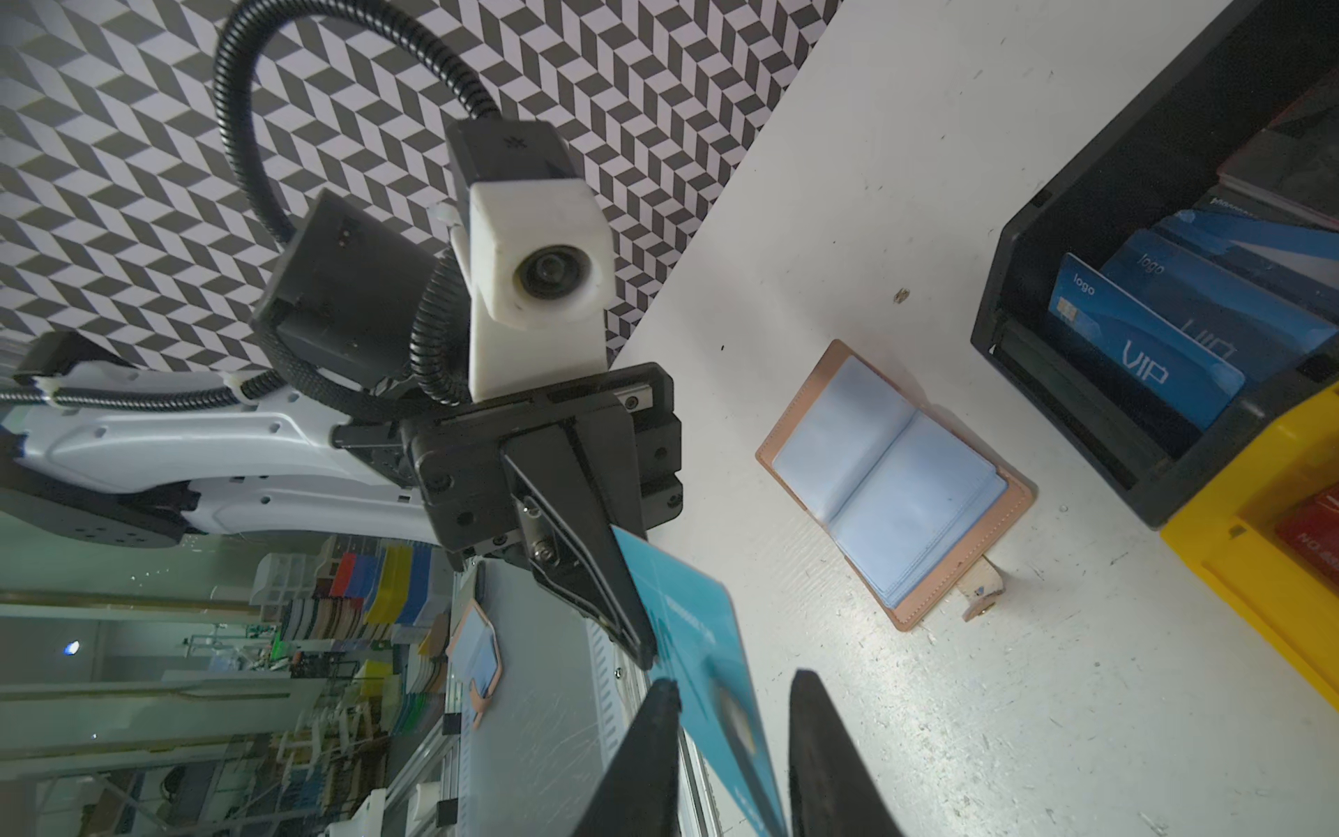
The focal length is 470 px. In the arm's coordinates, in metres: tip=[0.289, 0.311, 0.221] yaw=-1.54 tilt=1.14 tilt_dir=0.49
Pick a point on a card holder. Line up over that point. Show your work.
Card holder: pixel (883, 485)
Spot straight below the gripper: (998, 705)
Offset right in the image ≈ -0.033 m
Offset up in the image ≈ 0.115 m
Image right, in the arm's axes = (cos(yaw), sin(yaw)) = (cos(-1.54), sin(-1.54)) = (0.031, -1.000)
Image up, in the arm's axes = (-sin(yaw), cos(yaw)) = (1.000, 0.031)
Move = offset right × image right + offset up × image up = -0.033 × (0.031, -1.000) + 0.115 × (1.000, 0.031) = (0.114, 0.037) m
Goal = tip + move = (0.289, 0.311) + (0.114, 0.037) = (0.403, 0.348) m
Distance to move = √(0.114² + 0.037²) = 0.120 m
Already lined up (within 0.02 m)? 0.120 ≥ 0.02, so no
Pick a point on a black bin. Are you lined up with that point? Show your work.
Black bin: pixel (1072, 427)
Spot straight below the gripper: (998, 705)
Offset right in the image ≈ 0.067 m
Offset up in the image ≈ 0.101 m
Image right, in the arm's axes = (cos(yaw), sin(yaw)) = (cos(-1.54), sin(-1.54)) = (0.031, -1.000)
Image up, in the arm's axes = (-sin(yaw), cos(yaw)) = (1.000, 0.031)
Move = offset right × image right + offset up × image up = 0.067 × (0.031, -1.000) + 0.101 × (1.000, 0.031) = (0.103, -0.064) m
Goal = tip + move = (0.289, 0.311) + (0.103, -0.064) = (0.392, 0.247) m
Distance to move = √(0.103² + (-0.064)²) = 0.121 m
Lined up (within 0.02 m)? 0.121 ≥ 0.02, so no
